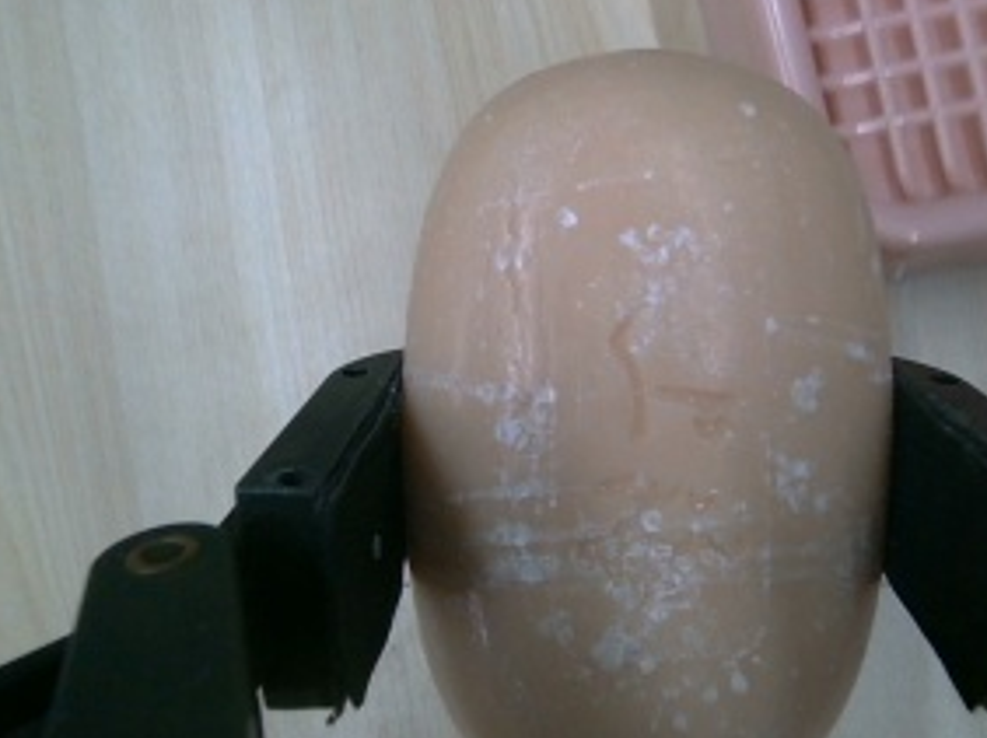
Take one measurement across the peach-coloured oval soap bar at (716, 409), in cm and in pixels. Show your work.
Real size ≈ 5.1 cm
Edge pixels: (407, 409), (887, 409)
Size in pixels = 887 - 407 = 480 px
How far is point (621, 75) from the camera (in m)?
0.08
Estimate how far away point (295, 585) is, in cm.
6.6
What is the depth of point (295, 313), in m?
0.16
